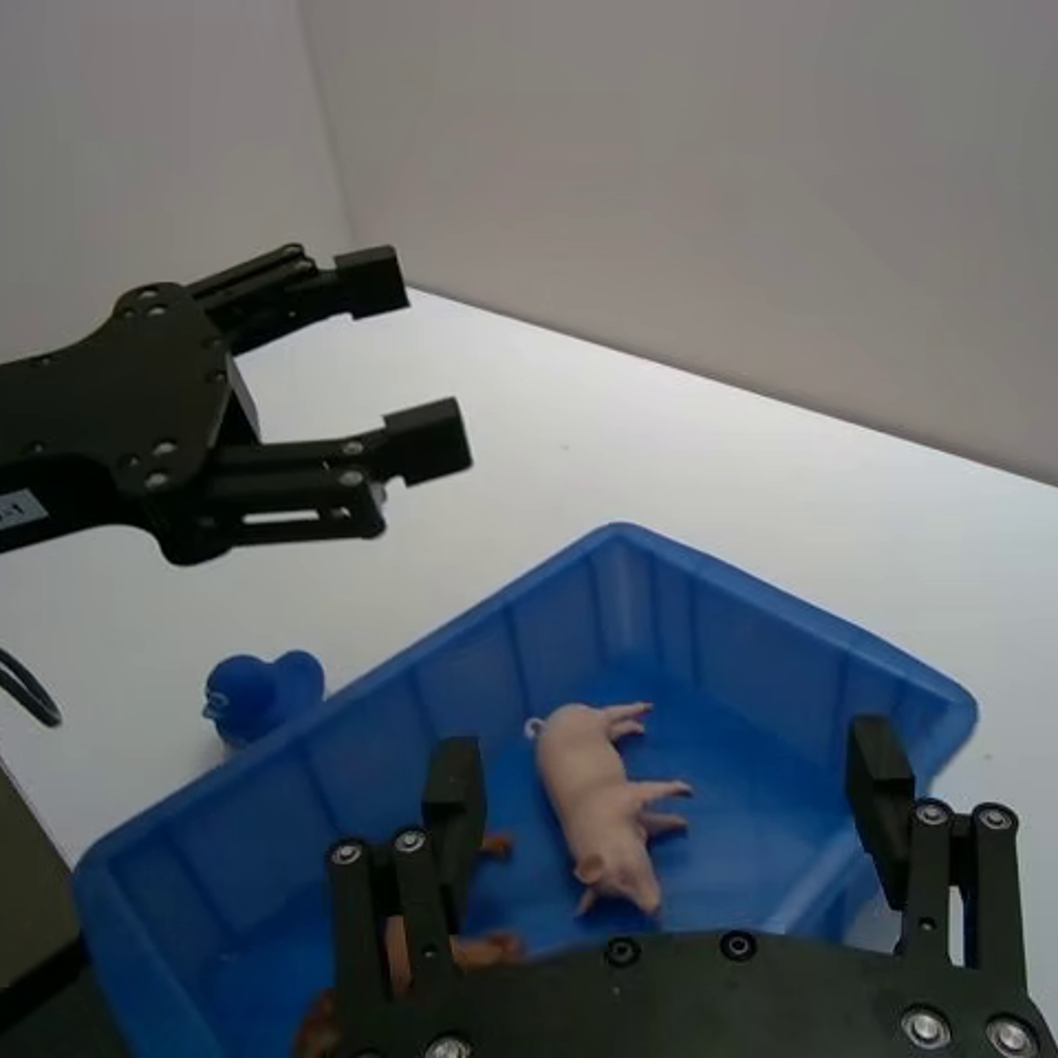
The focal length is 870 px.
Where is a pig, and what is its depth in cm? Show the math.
Location: (602, 810)
Endpoints: (595, 709), (651, 915)
Size in the image = sqrt((651 - 595)^2 + (915 - 709)^2) = 213 px
Actual size ≈ 8.3 cm
Distance = focal length * actual size / size in the image = 870 * 8.3 / 213 = 33.9 cm
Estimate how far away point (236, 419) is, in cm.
21.8
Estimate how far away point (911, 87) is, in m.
0.471
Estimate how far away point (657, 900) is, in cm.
29.8
